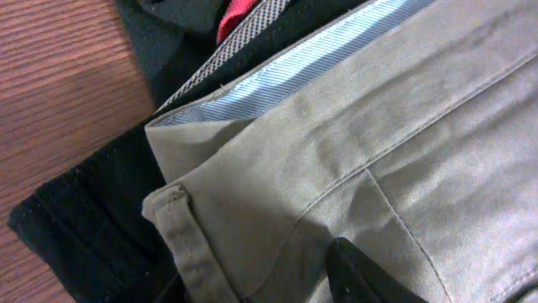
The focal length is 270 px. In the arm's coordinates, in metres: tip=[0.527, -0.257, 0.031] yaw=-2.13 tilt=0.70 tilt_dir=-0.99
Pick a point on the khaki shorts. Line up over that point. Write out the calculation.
Khaki shorts: at (403, 144)
Where the gripper would land: (265, 250)
Gap right in the image ≈ 0.052 m
Gap up in the image ≈ 0.039 m
Image right, in the arm's axes = (cos(yaw), sin(yaw)) = (cos(-2.13), sin(-2.13)) = (-0.531, -0.848)
Image up, in the arm's axes = (-sin(yaw), cos(yaw)) = (0.848, -0.531)
Move = gap right × image right + gap up × image up = 0.052 × (-0.531, -0.848) + 0.039 × (0.848, -0.531) = (0.005, -0.065) m
Target = tip + move = (0.527, -0.257) + (0.005, -0.065) = (0.532, -0.322) m
Length of the move = √(0.005² + (-0.065)²) = 0.065 m
Lined up to begin with (within 0.02 m)? 0.065 ≥ 0.02, so no
